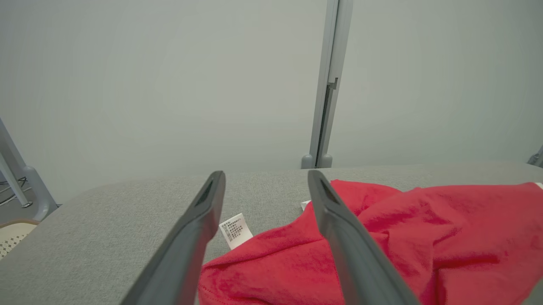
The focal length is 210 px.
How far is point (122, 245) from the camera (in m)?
0.256
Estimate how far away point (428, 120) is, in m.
0.738
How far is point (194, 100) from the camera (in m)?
0.631
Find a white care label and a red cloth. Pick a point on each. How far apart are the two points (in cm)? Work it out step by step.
White care label: at (234, 229), depth ~ 21.1 cm
Red cloth: at (457, 234), depth ~ 21.2 cm
Offset in the image plane ~ 23.3 cm
Depth offset = 21.2 - 21.1 = 0.1 cm
Distance = sqrt(offset in the image plane**2 + depth offset**2) = sqrt(23.3**2 + 0.1**2) = 23.3 cm
